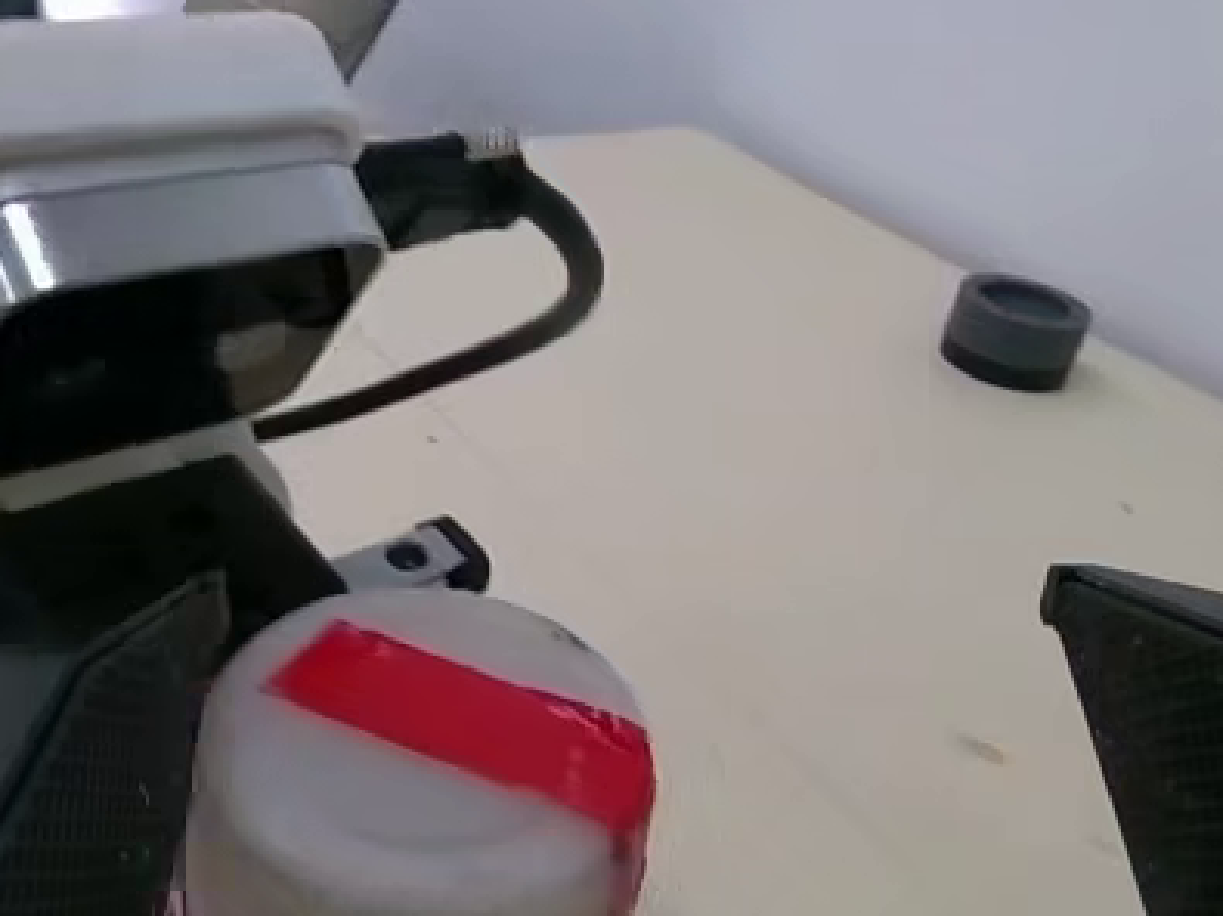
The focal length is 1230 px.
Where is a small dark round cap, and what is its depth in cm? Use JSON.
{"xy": [1017, 332], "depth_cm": 58.2}
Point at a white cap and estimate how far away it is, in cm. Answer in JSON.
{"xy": [413, 914], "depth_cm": 9.1}
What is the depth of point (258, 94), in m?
0.122
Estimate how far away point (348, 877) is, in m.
0.092
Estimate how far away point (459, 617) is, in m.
0.113
